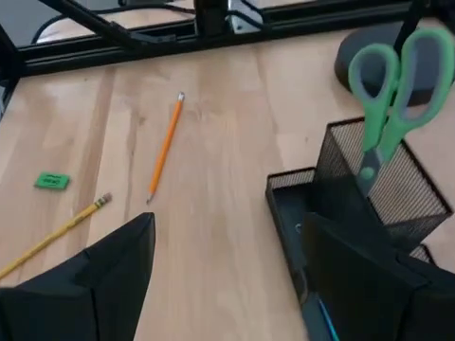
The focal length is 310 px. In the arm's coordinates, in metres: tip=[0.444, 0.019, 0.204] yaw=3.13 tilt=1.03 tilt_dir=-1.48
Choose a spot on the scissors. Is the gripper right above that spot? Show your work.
Scissors: at (382, 137)
Spot straight below the gripper: (245, 333)
Error right in the picture ≈ 0.127 m
Error up in the picture ≈ 0.125 m
Picture right, in the arm's axes = (cos(yaw), sin(yaw)) = (cos(3.13), sin(3.13)) = (-1.000, 0.012)
Picture up, in the arm's axes = (-sin(yaw), cos(yaw)) = (-0.012, -1.000)
Move = error right × picture right + error up × picture up = 0.127 × (-1.000, 0.012) + 0.125 × (-0.012, -1.000) = (-0.129, -0.123) m
Goal = tip + move = (0.444, 0.019) + (-0.129, -0.123) = (0.315, -0.104) m
Distance to move = √((-0.129)² + (-0.123)²) = 0.178 m
Lined up (within 0.02 m)? 0.178 ≥ 0.02, so no
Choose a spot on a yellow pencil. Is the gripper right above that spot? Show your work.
Yellow pencil: at (106, 198)
Spot straight below the gripper: (245, 333)
Error right in the picture ≈ -0.154 m
Error up in the picture ≈ 0.148 m
Picture right, in the arm's axes = (cos(yaw), sin(yaw)) = (cos(3.13), sin(3.13)) = (-1.000, 0.012)
Picture up, in the arm's axes = (-sin(yaw), cos(yaw)) = (-0.012, -1.000)
Move = error right × picture right + error up × picture up = -0.154 × (-1.000, 0.012) + 0.148 × (-0.012, -1.000) = (0.152, -0.150) m
Goal = tip + move = (0.444, 0.019) + (0.152, -0.150) = (0.596, -0.131) m
Distance to move = √(0.152² + (-0.150)²) = 0.214 m
Lined up (within 0.02 m)? 0.214 ≥ 0.02, so no
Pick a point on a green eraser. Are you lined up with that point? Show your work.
Green eraser: at (54, 181)
Spot straight below the gripper: (245, 333)
Error right in the picture ≈ -0.228 m
Error up in the picture ≈ 0.177 m
Picture right, in the arm's axes = (cos(yaw), sin(yaw)) = (cos(3.13), sin(3.13)) = (-1.000, 0.012)
Picture up, in the arm's axes = (-sin(yaw), cos(yaw)) = (-0.012, -1.000)
Move = error right × picture right + error up × picture up = -0.228 × (-1.000, 0.012) + 0.177 × (-0.012, -1.000) = (0.226, -0.180) m
Goal = tip + move = (0.444, 0.019) + (0.226, -0.180) = (0.670, -0.161) m
Distance to move = √(0.226² + (-0.180)²) = 0.289 m
Lined up (within 0.02 m)? 0.289 ≥ 0.02, so no
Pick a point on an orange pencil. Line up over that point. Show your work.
Orange pencil: at (180, 98)
Spot straight below the gripper: (245, 333)
Error right in the picture ≈ -0.068 m
Error up in the picture ≈ 0.313 m
Picture right, in the arm's axes = (cos(yaw), sin(yaw)) = (cos(3.13), sin(3.13)) = (-1.000, 0.012)
Picture up, in the arm's axes = (-sin(yaw), cos(yaw)) = (-0.012, -1.000)
Move = error right × picture right + error up × picture up = -0.068 × (-1.000, 0.012) + 0.313 × (-0.012, -1.000) = (0.064, -0.314) m
Goal = tip + move = (0.444, 0.019) + (0.064, -0.314) = (0.508, -0.295) m
Distance to move = √(0.064² + (-0.314)²) = 0.320 m
Already lined up (within 0.02 m)? 0.320 ≥ 0.02, so no
